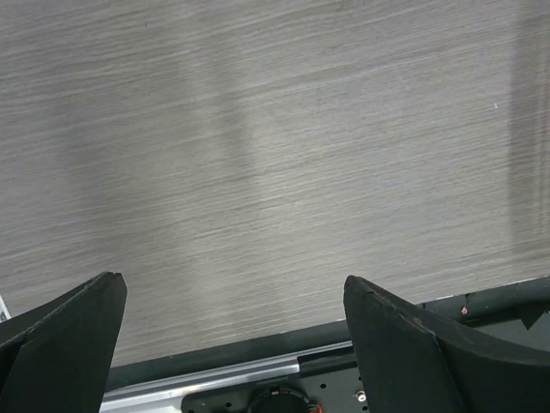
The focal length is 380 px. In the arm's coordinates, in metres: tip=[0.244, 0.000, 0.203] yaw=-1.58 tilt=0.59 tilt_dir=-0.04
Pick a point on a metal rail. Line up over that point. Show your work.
Metal rail: at (221, 368)
Where the gripper would land: (230, 193)
Error right in the image ≈ -0.010 m
Error up in the image ≈ -0.186 m
Image right, in the arm's axes = (cos(yaw), sin(yaw)) = (cos(-1.58), sin(-1.58)) = (-0.009, -1.000)
Image up, in the arm's axes = (-sin(yaw), cos(yaw)) = (1.000, -0.009)
Move = error right · image right + error up · image up = -0.010 · (-0.009, -1.000) + (-0.186) · (1.000, -0.009) = (-0.186, 0.012) m
Goal = tip + move = (0.244, 0.000) + (-0.186, 0.012) = (0.058, 0.012) m
Length of the move = √((-0.186)² + 0.012²) = 0.186 m
Lined up before the move (within 0.02 m)? 0.186 ≥ 0.02, so no
